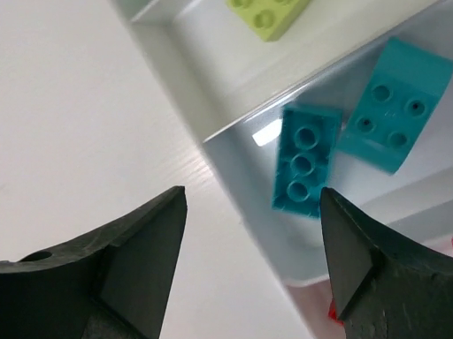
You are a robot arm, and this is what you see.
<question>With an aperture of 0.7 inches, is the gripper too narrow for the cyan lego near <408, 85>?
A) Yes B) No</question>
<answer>A) Yes</answer>
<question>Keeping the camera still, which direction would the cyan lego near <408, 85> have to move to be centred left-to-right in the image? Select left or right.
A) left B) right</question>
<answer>A) left</answer>
